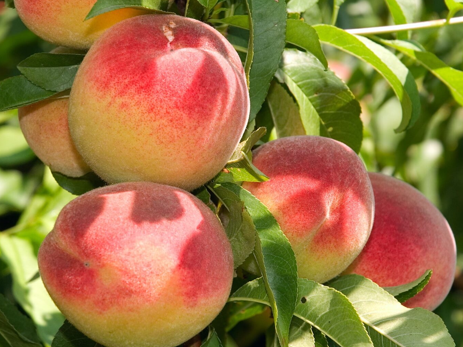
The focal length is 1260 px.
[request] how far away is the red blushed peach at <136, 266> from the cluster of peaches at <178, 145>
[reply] Just about 4.9 centimetres.
